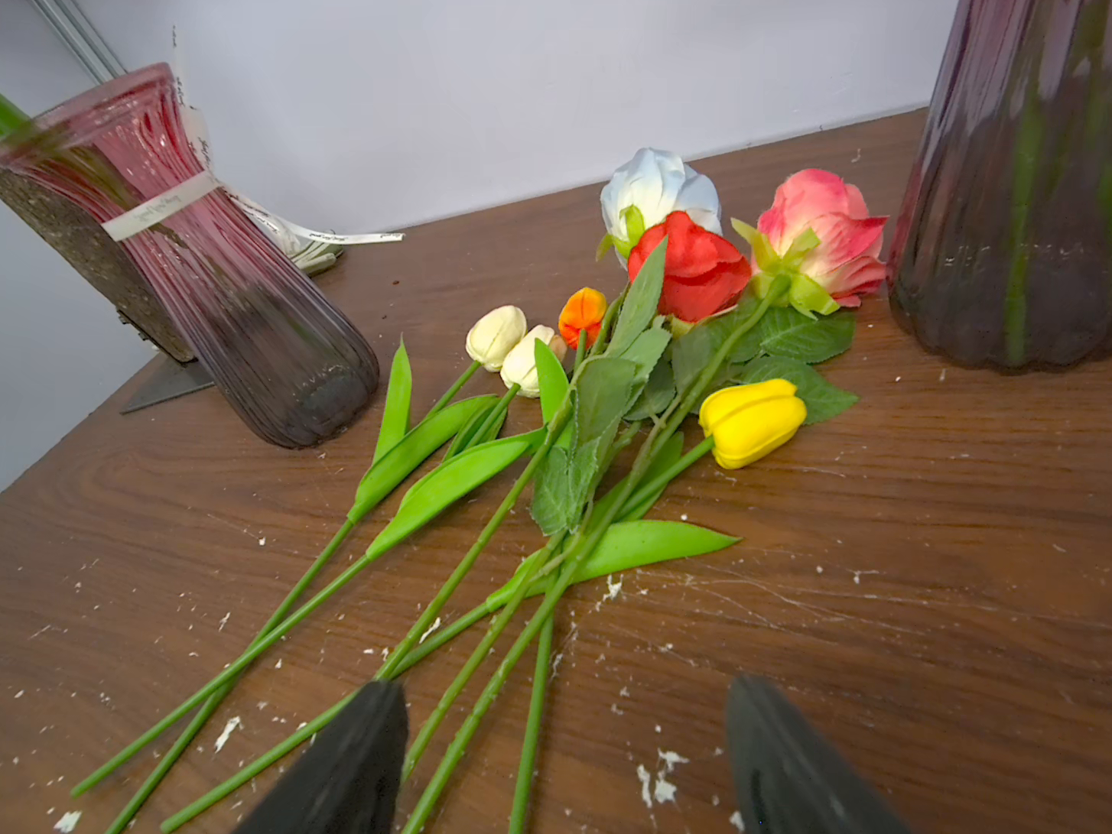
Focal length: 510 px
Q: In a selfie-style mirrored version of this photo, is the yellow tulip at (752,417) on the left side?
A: yes
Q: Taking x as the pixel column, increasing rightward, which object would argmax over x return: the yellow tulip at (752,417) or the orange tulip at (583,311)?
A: the yellow tulip
